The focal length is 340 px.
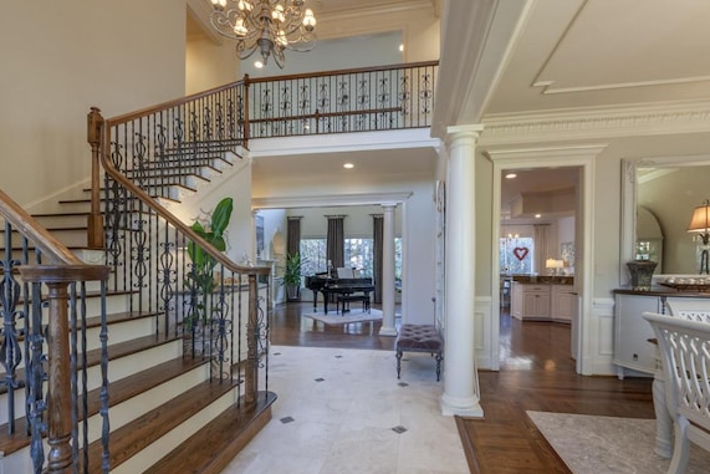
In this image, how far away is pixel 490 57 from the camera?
192cm

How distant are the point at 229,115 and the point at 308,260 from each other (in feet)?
21.8

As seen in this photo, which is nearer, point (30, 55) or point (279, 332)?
point (30, 55)

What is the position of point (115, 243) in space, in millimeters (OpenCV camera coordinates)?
(-2114, 60, 3008)

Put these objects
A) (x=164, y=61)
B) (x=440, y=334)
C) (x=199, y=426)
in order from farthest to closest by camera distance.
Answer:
(x=164, y=61) → (x=440, y=334) → (x=199, y=426)

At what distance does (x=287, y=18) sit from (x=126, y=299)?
146 inches

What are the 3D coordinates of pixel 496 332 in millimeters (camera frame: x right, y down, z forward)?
(1628, 1106, 3926)

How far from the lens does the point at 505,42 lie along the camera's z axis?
178 centimetres

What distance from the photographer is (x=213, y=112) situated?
19.2 feet

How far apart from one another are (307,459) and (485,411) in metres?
1.60

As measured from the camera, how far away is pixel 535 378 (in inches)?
145

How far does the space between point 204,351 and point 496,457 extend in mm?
2339

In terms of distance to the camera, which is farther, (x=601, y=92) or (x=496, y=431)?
(x=601, y=92)

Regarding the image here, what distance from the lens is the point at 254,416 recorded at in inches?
98.6

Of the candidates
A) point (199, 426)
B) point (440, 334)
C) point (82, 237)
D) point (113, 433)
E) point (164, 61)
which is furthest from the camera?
point (164, 61)

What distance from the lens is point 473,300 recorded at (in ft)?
9.64

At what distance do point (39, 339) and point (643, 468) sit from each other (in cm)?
323

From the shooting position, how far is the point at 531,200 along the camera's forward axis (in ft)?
24.8

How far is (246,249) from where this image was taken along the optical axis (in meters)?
5.46

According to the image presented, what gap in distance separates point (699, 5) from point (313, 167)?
4616 mm

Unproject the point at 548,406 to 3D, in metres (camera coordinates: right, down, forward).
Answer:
(1.71, 1.50, 3.00)

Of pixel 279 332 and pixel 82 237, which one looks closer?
pixel 82 237

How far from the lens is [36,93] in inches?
142
